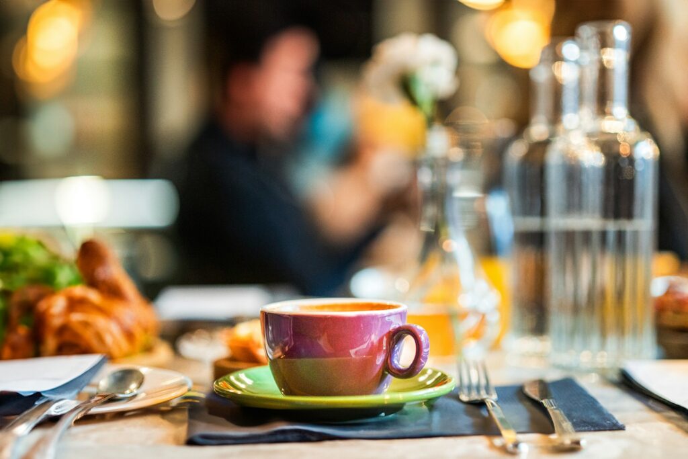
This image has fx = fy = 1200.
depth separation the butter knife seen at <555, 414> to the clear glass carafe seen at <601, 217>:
24 cm.
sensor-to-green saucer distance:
73 cm.
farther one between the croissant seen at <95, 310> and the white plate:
The croissant.
